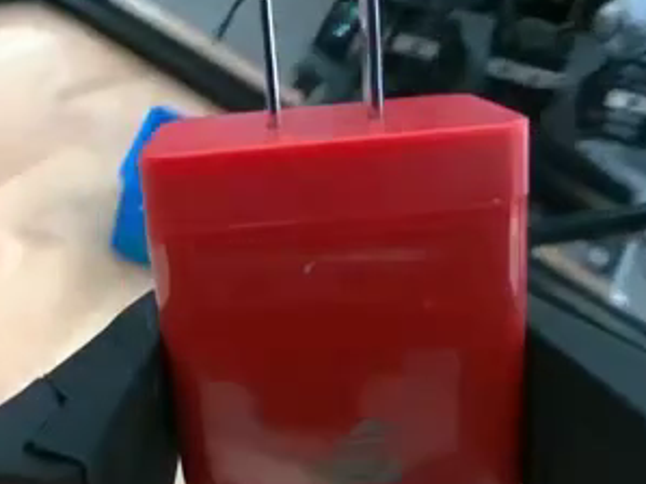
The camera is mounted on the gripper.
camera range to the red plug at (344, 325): 8.7 centimeters
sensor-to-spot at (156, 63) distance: 65.9 centimeters
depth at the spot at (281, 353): 8.7 centimeters
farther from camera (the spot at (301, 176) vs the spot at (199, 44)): the spot at (199, 44)
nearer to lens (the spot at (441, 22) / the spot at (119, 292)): the spot at (119, 292)
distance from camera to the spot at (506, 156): 8.4 centimeters
